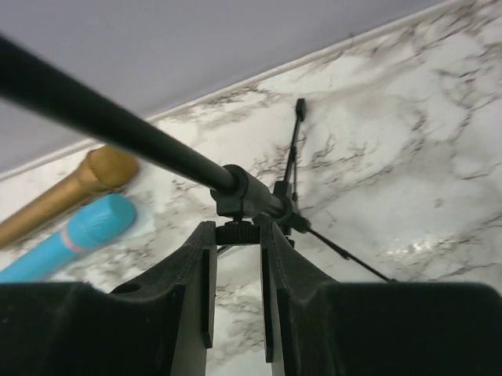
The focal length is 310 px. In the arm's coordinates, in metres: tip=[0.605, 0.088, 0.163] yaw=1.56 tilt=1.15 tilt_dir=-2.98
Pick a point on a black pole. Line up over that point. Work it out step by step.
Black pole: pixel (32, 84)
Spot straight below the gripper: (240, 230)
Offset right in the picture ~ 0.008 m, ignoring height (the point only appears left of the landing spot because of the viewpoint)
Offset up in the picture ~ 0.013 m
Picture right, in the arm's axes = (cos(yaw), sin(yaw)) = (cos(1.56), sin(1.56)) = (0.011, 1.000)
Picture up, in the arm's axes = (-sin(yaw), cos(yaw)) = (-1.000, 0.011)
Move = offset right * picture right + offset up * picture up = 0.008 * (0.011, 1.000) + 0.013 * (-1.000, 0.011) = (-0.013, 0.008) m
New position = tip + move = (0.605, 0.088) + (-0.013, 0.008) = (0.592, 0.096) m
Length of the move = sqrt((-0.013)**2 + 0.008**2) = 0.015 m
Lined up to begin with (within 0.02 m)? 0.015 < 0.02, so yes
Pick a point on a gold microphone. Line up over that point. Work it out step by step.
Gold microphone: pixel (105, 170)
Spot straight below the gripper: (240, 230)
Offset right in the picture ~ -0.189 m
Offset up in the picture ~ 0.080 m
Picture right, in the arm's axes = (cos(yaw), sin(yaw)) = (cos(1.56), sin(1.56)) = (0.011, 1.000)
Picture up, in the arm's axes = (-sin(yaw), cos(yaw)) = (-1.000, 0.011)
Move = offset right * picture right + offset up * picture up = -0.189 * (0.011, 1.000) + 0.080 * (-1.000, 0.011) = (-0.082, -0.188) m
New position = tip + move = (0.605, 0.088) + (-0.082, -0.188) = (0.523, -0.100) m
Length of the move = sqrt((-0.082)**2 + (-0.188)**2) = 0.205 m
Lined up to begin with (within 0.02 m)? 0.205 >= 0.02, so no
